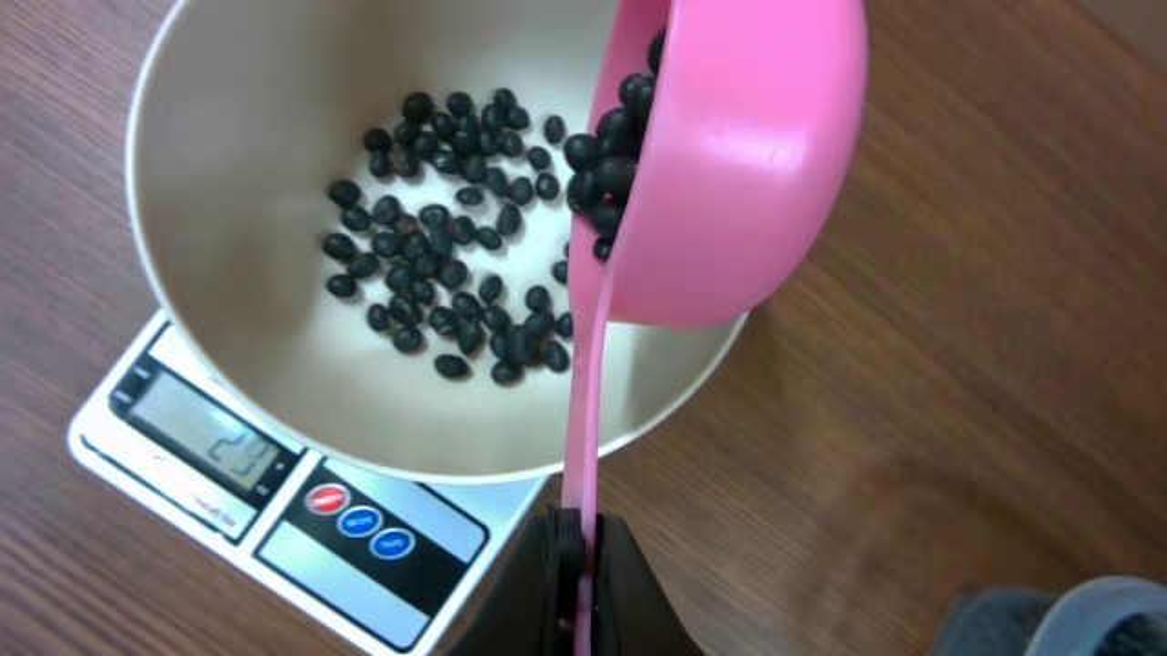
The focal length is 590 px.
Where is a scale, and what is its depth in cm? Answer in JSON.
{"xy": [371, 545], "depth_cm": 21.6}
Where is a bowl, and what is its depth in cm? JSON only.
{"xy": [278, 73], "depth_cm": 17.8}
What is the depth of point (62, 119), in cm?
23.6
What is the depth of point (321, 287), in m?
0.203
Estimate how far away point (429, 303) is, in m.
0.210
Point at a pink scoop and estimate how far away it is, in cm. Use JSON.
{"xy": [763, 70], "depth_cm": 9.0}
